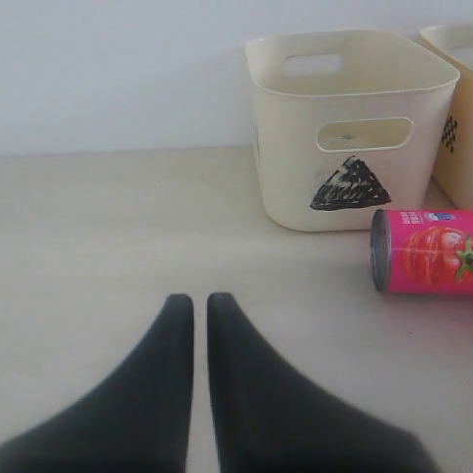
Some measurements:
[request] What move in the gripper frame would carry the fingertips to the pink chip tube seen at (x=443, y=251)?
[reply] Right: 177 millimeters, down: 80 millimeters, forward: 226 millimeters
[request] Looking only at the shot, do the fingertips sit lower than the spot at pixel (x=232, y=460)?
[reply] No
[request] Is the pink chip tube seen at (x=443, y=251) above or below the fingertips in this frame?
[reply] Above
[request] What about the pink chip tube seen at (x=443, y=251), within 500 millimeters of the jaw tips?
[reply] Yes
